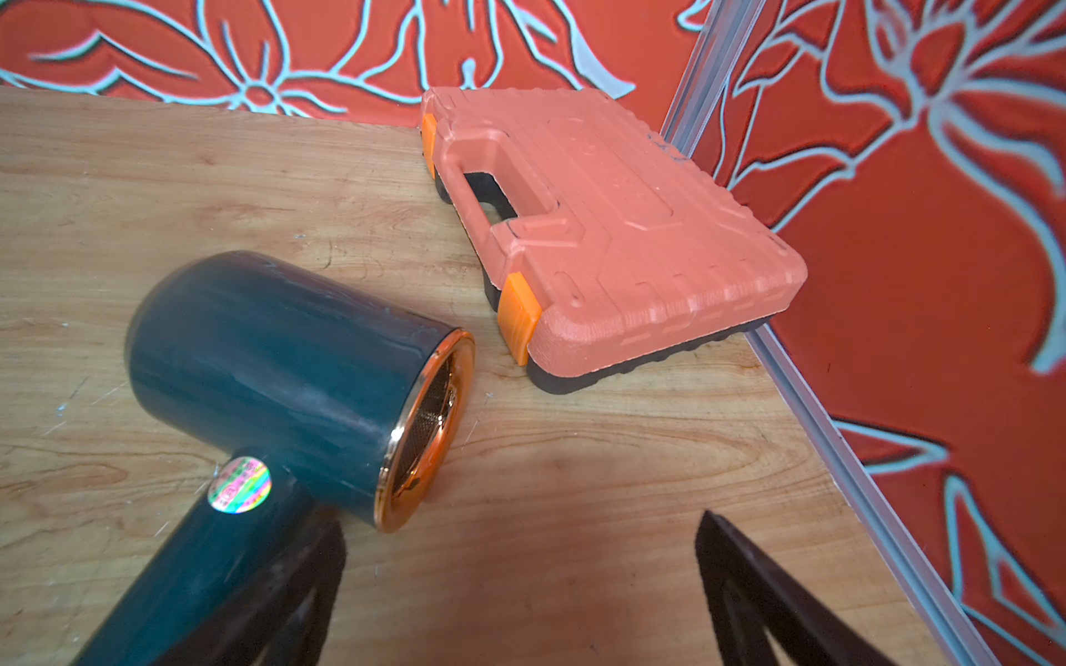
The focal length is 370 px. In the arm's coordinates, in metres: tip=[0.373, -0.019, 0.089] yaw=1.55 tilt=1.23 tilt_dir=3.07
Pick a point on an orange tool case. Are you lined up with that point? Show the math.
Orange tool case: pixel (630, 265)
Where the gripper would land if lowered straight down: (494, 597)
Error right in the image ~ 0.062 m
Error up in the image ~ 0.137 m
Image right, in the arm's axes = (cos(yaw), sin(yaw)) = (cos(1.55), sin(1.55)) = (0.021, 1.000)
Image up, in the arm's axes = (-sin(yaw), cos(yaw)) = (-1.000, 0.021)
Move = error right * image right + error up * image up = 0.062 * (0.021, 1.000) + 0.137 * (-1.000, 0.021) = (-0.136, 0.065) m
New position = tip + move = (0.373, -0.019) + (-0.136, 0.065) = (0.237, 0.046) m
Distance to move = sqrt((-0.136)**2 + 0.065**2) = 0.151 m
Lined up (within 0.02 m)? 0.151 >= 0.02, so no
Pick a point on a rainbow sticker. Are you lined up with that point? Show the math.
Rainbow sticker: pixel (239, 491)
Where the gripper would land if lowered straight down: (494, 597)
Error right in the image ~ -0.086 m
Error up in the image ~ 0.015 m
Image right, in the arm's axes = (cos(yaw), sin(yaw)) = (cos(1.55), sin(1.55)) = (0.021, 1.000)
Image up, in the arm's axes = (-sin(yaw), cos(yaw)) = (-1.000, 0.021)
Move = error right * image right + error up * image up = -0.086 * (0.021, 1.000) + 0.015 * (-1.000, 0.021) = (-0.017, -0.086) m
New position = tip + move = (0.373, -0.019) + (-0.017, -0.086) = (0.356, -0.105) m
Distance to move = sqrt((-0.017)**2 + (-0.086)**2) = 0.088 m
Lined up (within 0.02 m)? 0.088 >= 0.02, so no
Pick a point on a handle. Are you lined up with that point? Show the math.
Handle: pixel (220, 546)
Where the gripper would land if lowered straight down: (494, 597)
Error right in the image ~ -0.085 m
Error up in the image ~ 0.001 m
Image right, in the arm's axes = (cos(yaw), sin(yaw)) = (cos(1.55), sin(1.55)) = (0.021, 1.000)
Image up, in the arm's axes = (-sin(yaw), cos(yaw)) = (-1.000, 0.021)
Move = error right * image right + error up * image up = -0.085 * (0.021, 1.000) + 0.001 * (-1.000, 0.021) = (-0.003, -0.085) m
New position = tip + move = (0.373, -0.019) + (-0.003, -0.085) = (0.370, -0.104) m
Distance to move = sqrt((-0.003)**2 + (-0.085)**2) = 0.085 m
Lined up (within 0.02 m)? 0.085 >= 0.02, so no
